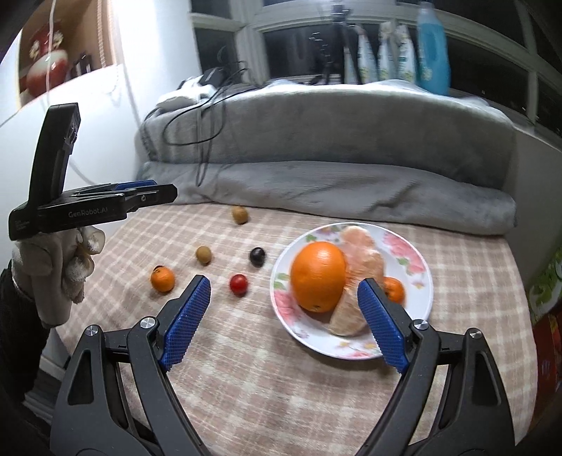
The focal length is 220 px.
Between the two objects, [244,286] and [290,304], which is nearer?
[290,304]

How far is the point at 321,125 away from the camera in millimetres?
319

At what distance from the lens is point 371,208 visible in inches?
12.45

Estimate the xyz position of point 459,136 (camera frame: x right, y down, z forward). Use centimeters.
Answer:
(27.4, -13.1, 23.1)

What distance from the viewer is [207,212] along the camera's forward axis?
1.350 ft

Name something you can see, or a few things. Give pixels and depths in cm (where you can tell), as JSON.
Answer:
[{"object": "small tangerine", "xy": [395, 289], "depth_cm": 18.4}, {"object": "white wall", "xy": [105, 105]}, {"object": "red fruit", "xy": [239, 284], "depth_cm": 24.9}, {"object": "floral plate", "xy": [404, 252], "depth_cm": 23.3}]

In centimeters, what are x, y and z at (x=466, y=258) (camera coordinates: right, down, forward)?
(27.0, 5.5, 22.9)

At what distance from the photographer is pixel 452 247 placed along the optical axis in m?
0.25

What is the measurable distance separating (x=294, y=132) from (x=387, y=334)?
1.095 ft

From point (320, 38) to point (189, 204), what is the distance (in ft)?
1.49

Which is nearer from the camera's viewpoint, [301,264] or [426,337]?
[426,337]

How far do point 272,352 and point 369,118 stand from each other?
33.4 cm

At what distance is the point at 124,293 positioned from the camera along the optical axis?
263 millimetres

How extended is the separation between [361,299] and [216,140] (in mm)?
403

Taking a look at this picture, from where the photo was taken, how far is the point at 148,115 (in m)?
0.45

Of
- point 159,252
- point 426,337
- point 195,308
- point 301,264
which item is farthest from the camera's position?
point 159,252

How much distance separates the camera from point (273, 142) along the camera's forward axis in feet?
1.20

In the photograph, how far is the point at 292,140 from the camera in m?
0.35
